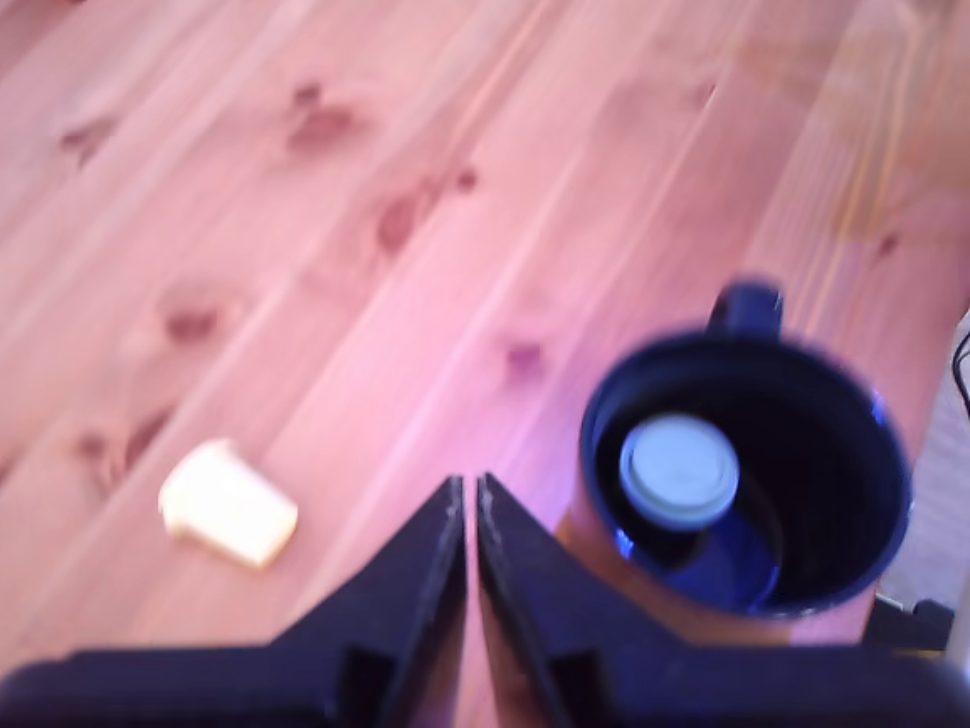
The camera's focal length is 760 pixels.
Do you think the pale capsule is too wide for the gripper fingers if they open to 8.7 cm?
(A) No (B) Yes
A
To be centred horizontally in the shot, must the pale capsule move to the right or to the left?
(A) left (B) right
A
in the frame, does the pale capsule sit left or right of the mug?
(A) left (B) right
A
